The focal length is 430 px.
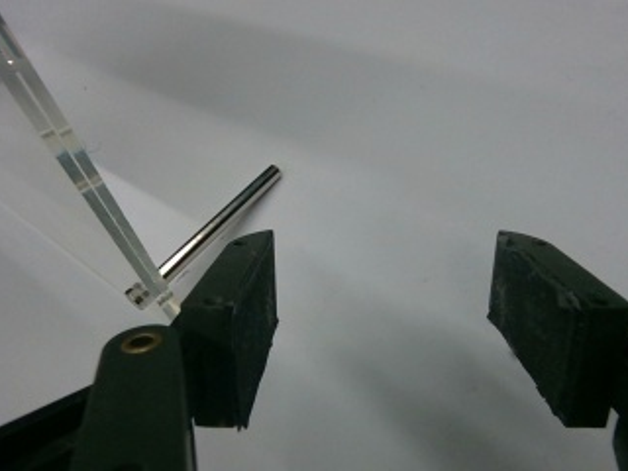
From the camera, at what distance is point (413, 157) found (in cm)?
15.8

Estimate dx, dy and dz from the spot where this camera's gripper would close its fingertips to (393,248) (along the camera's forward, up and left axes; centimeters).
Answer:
(2.9, 0.2, -0.8)

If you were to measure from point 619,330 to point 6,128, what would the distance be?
284 mm

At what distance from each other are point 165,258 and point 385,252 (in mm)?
81

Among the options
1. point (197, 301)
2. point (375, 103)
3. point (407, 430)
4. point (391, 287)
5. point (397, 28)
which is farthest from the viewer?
point (397, 28)

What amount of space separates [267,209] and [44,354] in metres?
0.091

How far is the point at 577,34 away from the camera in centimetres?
17.2

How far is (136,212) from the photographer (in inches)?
7.06

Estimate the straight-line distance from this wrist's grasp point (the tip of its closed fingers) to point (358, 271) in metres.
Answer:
0.028

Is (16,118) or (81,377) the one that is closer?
(81,377)

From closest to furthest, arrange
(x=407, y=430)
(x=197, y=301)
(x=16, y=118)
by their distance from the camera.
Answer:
(x=197, y=301)
(x=407, y=430)
(x=16, y=118)

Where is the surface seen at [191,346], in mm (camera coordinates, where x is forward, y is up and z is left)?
(71, -18, 20)

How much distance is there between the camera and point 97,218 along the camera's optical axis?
0.601 ft

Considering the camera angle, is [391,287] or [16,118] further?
[16,118]

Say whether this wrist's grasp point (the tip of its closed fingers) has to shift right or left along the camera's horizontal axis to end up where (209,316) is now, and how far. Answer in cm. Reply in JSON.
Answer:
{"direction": "left", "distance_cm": 3.5}

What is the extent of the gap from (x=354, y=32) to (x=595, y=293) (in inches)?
7.25

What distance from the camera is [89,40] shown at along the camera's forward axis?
0.902ft

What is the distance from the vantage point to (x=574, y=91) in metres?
0.156

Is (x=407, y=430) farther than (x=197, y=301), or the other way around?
(x=407, y=430)

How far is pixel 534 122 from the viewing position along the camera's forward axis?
15.2cm

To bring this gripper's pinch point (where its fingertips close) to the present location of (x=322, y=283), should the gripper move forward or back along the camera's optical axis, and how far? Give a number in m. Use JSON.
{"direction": "forward", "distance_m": 0.028}

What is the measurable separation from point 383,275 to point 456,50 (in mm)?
116

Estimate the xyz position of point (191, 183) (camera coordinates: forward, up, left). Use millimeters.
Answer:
(181, 21, 50)

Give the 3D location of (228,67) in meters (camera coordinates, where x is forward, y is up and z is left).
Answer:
(0.220, 0.085, 0.043)

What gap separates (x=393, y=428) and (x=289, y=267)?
6.1cm

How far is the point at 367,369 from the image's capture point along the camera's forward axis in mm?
121

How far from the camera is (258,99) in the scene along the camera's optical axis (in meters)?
0.201
